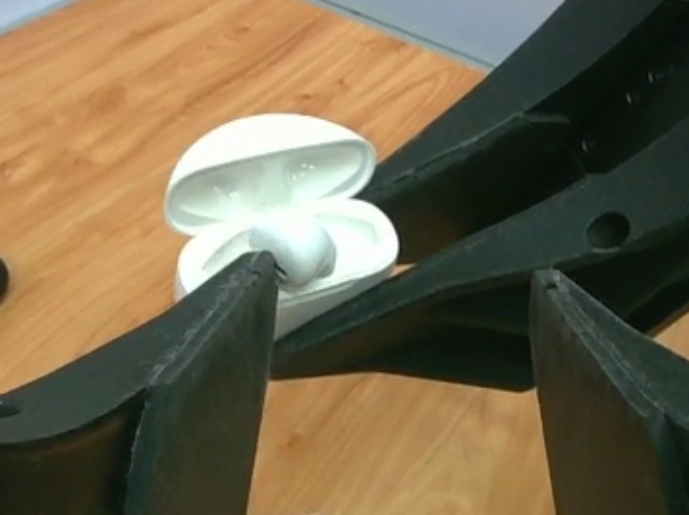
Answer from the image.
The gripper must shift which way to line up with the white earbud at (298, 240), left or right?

That's left.

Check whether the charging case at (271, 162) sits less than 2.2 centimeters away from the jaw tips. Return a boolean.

false

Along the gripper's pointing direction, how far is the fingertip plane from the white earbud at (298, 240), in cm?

0.9 centimeters or so.

